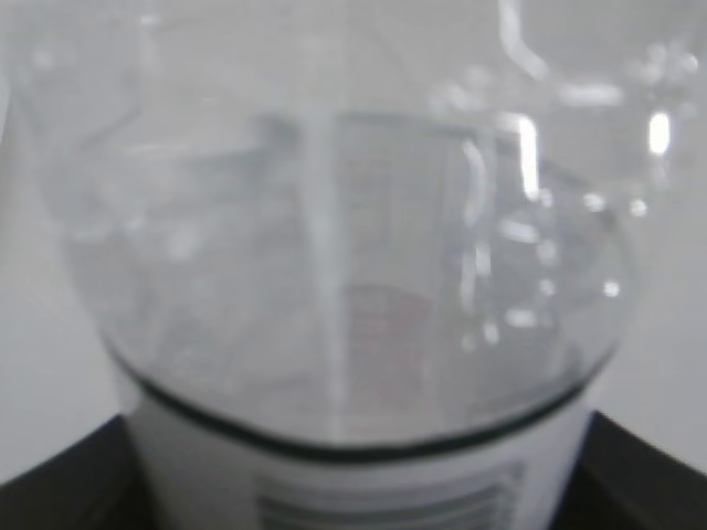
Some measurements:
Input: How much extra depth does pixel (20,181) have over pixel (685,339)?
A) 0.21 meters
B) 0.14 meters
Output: B)
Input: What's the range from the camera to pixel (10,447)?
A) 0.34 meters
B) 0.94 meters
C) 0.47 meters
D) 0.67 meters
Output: A)
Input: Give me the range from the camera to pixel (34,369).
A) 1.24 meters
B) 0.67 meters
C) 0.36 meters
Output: C)
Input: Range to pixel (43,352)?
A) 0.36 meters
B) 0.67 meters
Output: A)
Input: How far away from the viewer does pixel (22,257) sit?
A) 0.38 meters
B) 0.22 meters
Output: A)
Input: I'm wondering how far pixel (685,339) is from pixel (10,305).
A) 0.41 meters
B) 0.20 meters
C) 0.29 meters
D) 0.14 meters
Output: A)
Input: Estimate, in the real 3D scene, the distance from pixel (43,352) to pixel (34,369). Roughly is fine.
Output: 0.01 meters.
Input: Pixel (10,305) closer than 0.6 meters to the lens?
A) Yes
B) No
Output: A)
